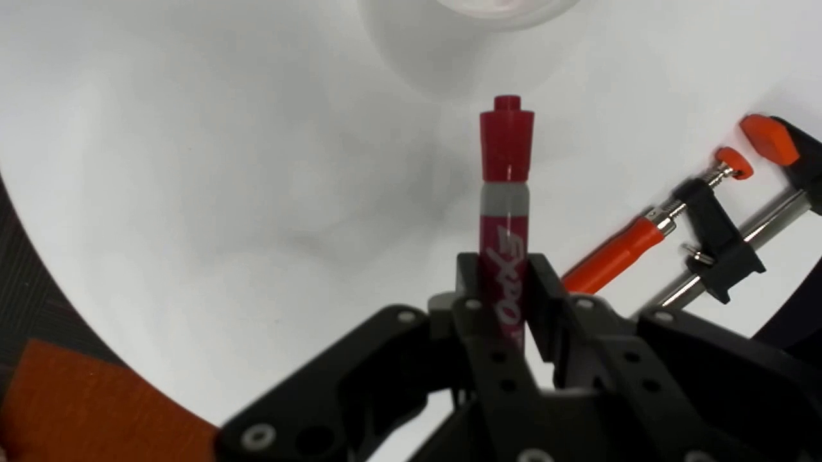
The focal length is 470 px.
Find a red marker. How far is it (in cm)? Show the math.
Pixel: (506, 124)
Edges: (480, 220), (527, 222)
Size in pixels = √((527 - 480)² + (222 - 220)²) = 47 px
True size ≈ 1.5 cm
Distance from the camera = focal length · true size / size in pixels = 470 · 1.5 / 47 = 15.0 cm
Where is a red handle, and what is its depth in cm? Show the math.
Pixel: (623, 249)
Edges: (603, 246), (622, 271)
Size in pixels = √((622 - 603)² + (271 - 246)²) = 31 px
True size ≈ 2.3 cm
Distance from the camera = focal length · true size / size in pixels = 470 · 2.3 / 31 = 34.9 cm
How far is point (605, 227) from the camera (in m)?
0.36
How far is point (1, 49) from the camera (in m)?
0.25
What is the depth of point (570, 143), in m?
0.32
